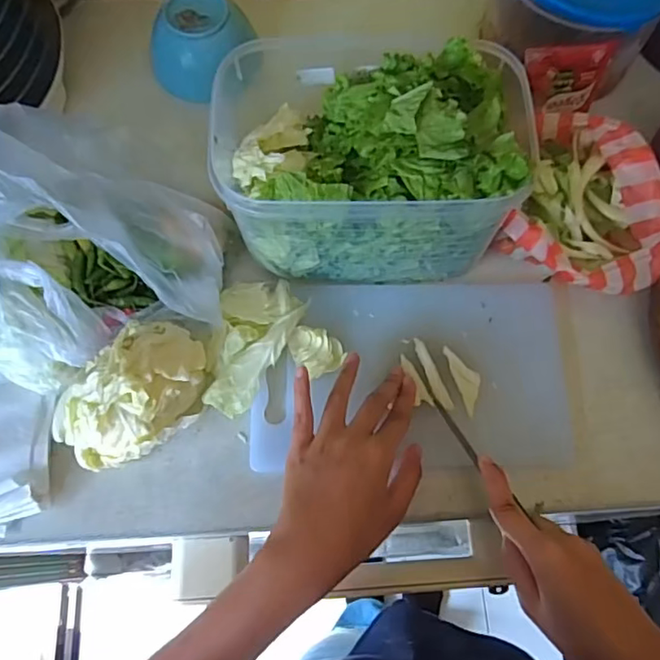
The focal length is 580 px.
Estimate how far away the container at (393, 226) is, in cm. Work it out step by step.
Endpoints: (208, 155), (536, 155)
Physical size ~ 24.1 cm
Size in pixels = 536 - 208 = 328 px
Depth = focal length * physical size / size in pixels = 580 * 24.1 / 328 = 42.6 cm
